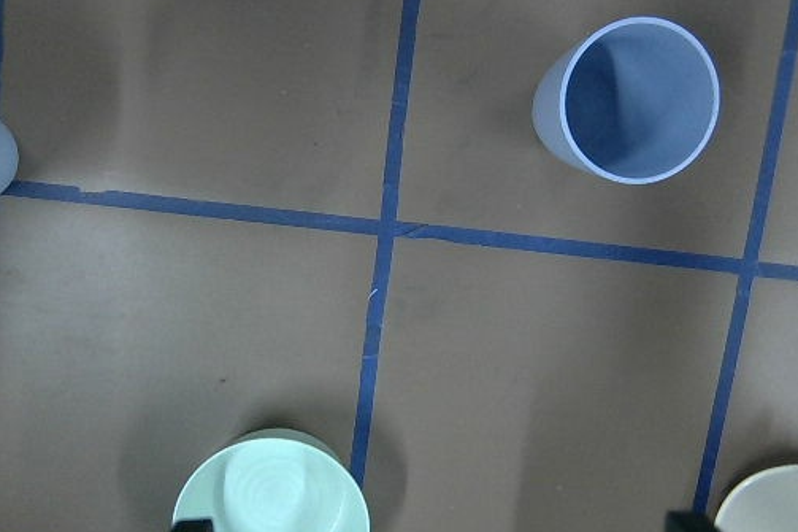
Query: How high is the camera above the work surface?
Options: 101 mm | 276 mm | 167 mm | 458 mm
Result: 458 mm
